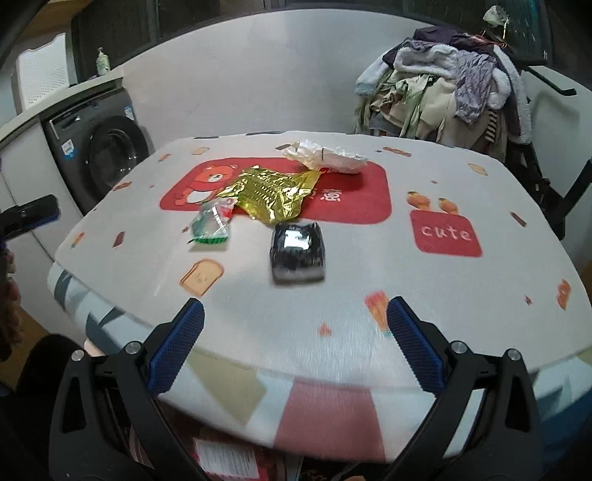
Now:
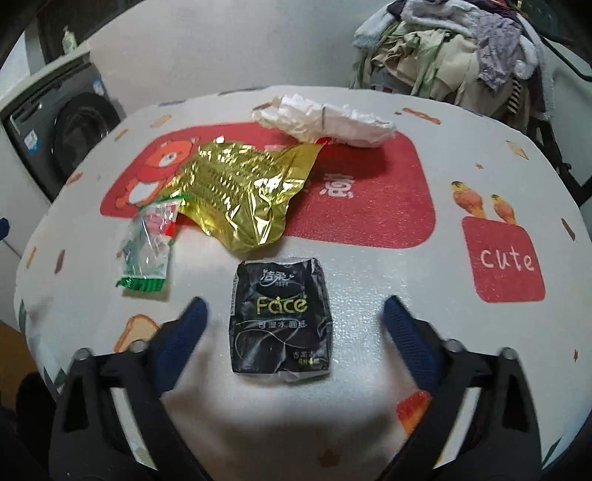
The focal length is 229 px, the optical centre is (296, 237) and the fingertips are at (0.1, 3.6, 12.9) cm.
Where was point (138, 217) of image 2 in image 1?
[203, 207]
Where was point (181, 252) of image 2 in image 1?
[235, 227]
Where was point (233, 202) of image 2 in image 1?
[271, 199]
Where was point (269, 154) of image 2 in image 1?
[290, 176]
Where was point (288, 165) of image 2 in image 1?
[302, 182]
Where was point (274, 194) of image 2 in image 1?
[294, 195]
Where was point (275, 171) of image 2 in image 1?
[294, 184]
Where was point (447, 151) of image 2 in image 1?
[410, 174]
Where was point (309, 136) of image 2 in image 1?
[315, 166]
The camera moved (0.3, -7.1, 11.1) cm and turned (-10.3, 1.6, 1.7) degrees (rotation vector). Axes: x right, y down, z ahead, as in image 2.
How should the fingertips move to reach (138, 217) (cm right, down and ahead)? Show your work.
Same point in image 1: (203, 207)
Lens distortion: too large to triangulate
Depth by eye ≈ 16.7 cm
Right of the camera ≈ -14.0 cm
Down from the camera ≈ -1.8 cm
Offset = (right, down, depth) - fingertips = (-14.0, -1.8, 16.7) - (0.1, 3.6, 12.9) = (-14.1, -5.4, 3.8) cm
Between the fingers? no
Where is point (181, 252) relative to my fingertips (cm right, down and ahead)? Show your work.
Same point in image 1: (235, 227)
Lens distortion: small
Without the rotation = (235, 227) rotated by (10.3, -1.6, -1.7) degrees = (226, 187)
Shift in y = 187 - 252 = -65 px
Pixels from centre = 187 - 237 = -50 px
Depth = (focal length × move down - pixels from centre × move ahead) / shift = (229 × (-7.1) - (-50) × 11.1) / (-65) = (-1625.9 - (-555)) / (-65) = -1070.9 / (-65) = 16.5 cm
Right of the camera ≈ -9.0 cm
Down from the camera ≈ 1.2 cm
Offset = (right, down, depth) - fingertips = (-9.0, 1.2, 16.5) - (0.1, 3.6, 12.9) = (-9.1, -2.4, 3.6) cm
Between the fingers? no
